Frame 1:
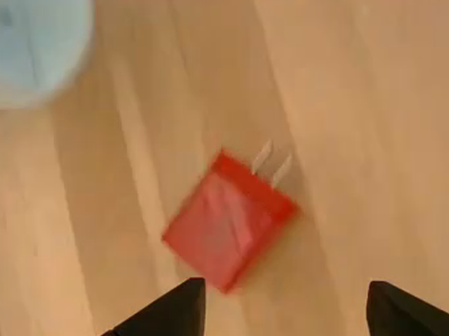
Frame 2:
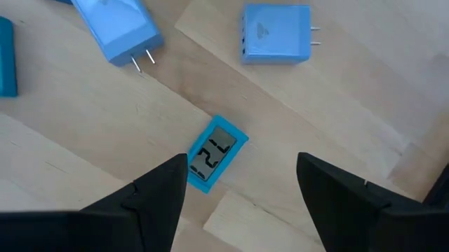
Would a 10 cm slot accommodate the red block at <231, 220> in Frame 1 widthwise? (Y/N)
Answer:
Y
